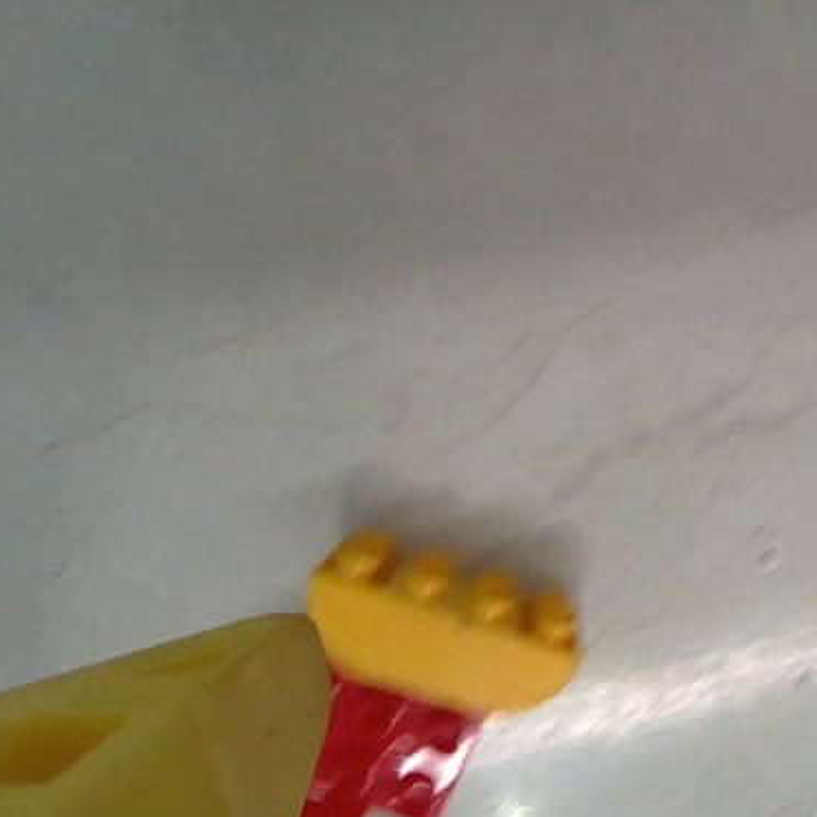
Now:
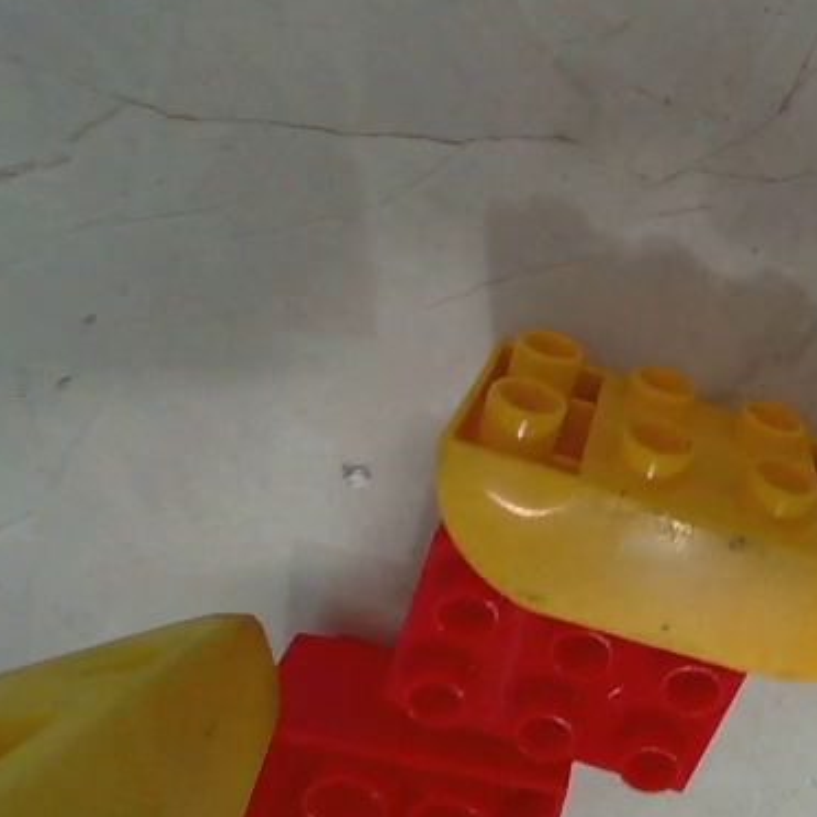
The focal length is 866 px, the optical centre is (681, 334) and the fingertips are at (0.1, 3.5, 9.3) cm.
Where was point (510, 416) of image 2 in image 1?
[349, 563]
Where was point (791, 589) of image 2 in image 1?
[494, 656]
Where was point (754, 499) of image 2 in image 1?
[476, 612]
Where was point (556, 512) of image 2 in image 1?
[372, 614]
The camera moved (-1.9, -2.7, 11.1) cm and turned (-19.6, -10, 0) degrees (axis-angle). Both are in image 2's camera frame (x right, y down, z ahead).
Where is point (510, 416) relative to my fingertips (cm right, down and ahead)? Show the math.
In image 1: (349, 563)
Lens distortion: small
Corrected for the turn = (349, 563) rotated by (19.6, 10, 0) degrees = (521, 257)
Disparity in y = 257 - 416 = -159 px
Pixels from centre = 257 - 334 = -77 px
Depth = (focal length * move down - pixels from centre * move ahead) / disparity = (866 * (-2.7) - (-77) * 11.1) / (-159) = (-2338.2 - (-854.7)) / (-159) = -1483.5 / (-159) = 9.3 cm
Right of the camera = (x - centre x) * depth / focal length = (510 - 681) * 9.3 / 866 = -1.8 cm
Down from the camera = (y - centre y) * depth / focal length = (416 - 334) * 9.3 / 866 = 0.9 cm
From the fingertips = (right, down, depth) - fingertips = (-1.8, 0.9, 9.3) - (0.1, 3.5, 9.3) = (-1.9, -2.6, 0.0) cm
Between the fingers? no
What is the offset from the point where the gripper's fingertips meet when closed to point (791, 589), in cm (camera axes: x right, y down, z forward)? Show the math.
In image 1: (494, 656)
Lens distortion: small
Corrected for the turn = (494, 656) rotated by (19.6, 10, 0) degrees = (656, 342)
Disparity in y = 342 - 589 = -247 px
Pixels from centre = 342 - 334 = 8 px
Depth = (focal length * move down - pixels from centre * move ahead) / disparity = (866 * (-2.7) - 8 * 11.1) / (-247) = (-2338.2 - 88.8) / (-247) = -2427 / (-247) = 9.8 cm
Right of the camera = (x - centre x) * depth / focal length = (791 - 681) * 9.8 / 866 = 1.2 cm
Down from the camera = (y - centre y) * depth / focal length = (589 - 334) * 9.8 / 866 = 2.9 cm
From the fingertips = (right, down, depth) - fingertips = (1.2, 2.9, 9.8) - (0.1, 3.5, 9.3) = (1.1, -0.6, 0.5) cm
Between the fingers? maybe
